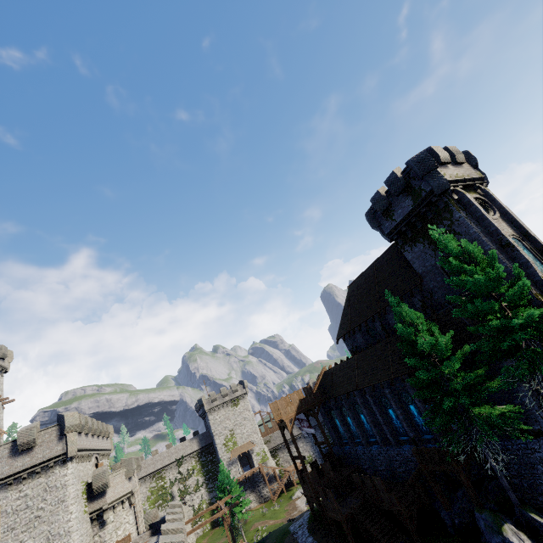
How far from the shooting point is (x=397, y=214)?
2430cm

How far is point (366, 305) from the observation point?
102 ft

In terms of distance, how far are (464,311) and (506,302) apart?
1966mm

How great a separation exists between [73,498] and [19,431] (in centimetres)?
811

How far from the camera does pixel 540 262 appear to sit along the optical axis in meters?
19.7

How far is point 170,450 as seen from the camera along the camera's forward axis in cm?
5691

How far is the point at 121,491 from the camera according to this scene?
30.4 metres

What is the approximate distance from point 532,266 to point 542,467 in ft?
39.9

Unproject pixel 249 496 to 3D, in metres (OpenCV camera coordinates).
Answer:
(-4.53, 45.35, 54.66)

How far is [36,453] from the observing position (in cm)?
2581

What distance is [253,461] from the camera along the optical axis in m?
57.8

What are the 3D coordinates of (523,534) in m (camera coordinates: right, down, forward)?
(13.37, 14.00, 14.43)

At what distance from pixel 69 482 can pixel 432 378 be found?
3331 cm

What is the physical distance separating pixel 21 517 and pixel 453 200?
45.0 m

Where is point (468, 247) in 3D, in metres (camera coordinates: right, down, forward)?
(11.21, -1.37, 15.43)

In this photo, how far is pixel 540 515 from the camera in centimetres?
1472

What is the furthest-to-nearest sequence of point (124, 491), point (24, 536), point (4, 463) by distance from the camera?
point (124, 491) → point (4, 463) → point (24, 536)

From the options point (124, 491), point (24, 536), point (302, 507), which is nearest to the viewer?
point (24, 536)

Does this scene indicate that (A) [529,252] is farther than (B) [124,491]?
No

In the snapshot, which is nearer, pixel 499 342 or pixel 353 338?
pixel 499 342

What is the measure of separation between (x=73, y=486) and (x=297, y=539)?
24.0 m

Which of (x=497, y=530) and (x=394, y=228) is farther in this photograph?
(x=394, y=228)

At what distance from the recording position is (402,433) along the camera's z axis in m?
25.9
